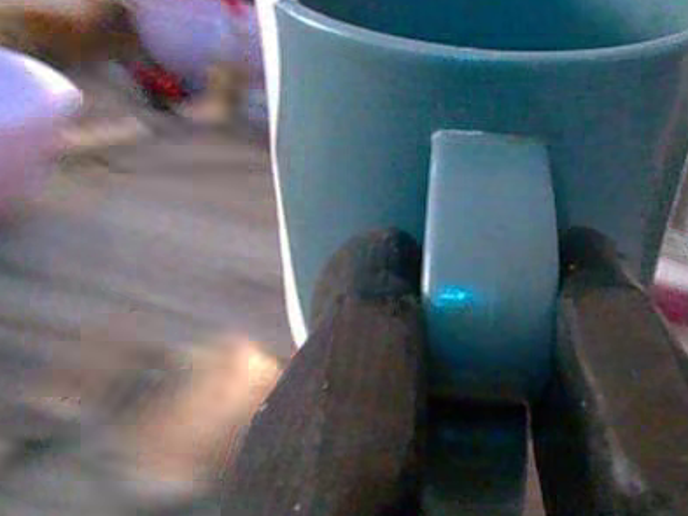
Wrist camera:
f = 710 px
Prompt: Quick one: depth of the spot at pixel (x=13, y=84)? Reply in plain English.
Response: Approximately 37.7 cm.

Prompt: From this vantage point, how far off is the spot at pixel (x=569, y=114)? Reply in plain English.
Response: The camera is 9.0 cm from the spot at pixel (x=569, y=114).

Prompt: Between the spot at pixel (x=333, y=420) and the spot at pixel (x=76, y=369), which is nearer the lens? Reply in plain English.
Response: I'd say the spot at pixel (x=333, y=420).

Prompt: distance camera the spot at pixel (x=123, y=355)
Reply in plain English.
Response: Close to 30.5 cm.

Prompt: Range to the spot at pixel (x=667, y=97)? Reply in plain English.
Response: The depth is 9.6 cm.

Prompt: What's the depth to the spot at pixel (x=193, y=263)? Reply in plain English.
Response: About 37.8 cm from the camera.

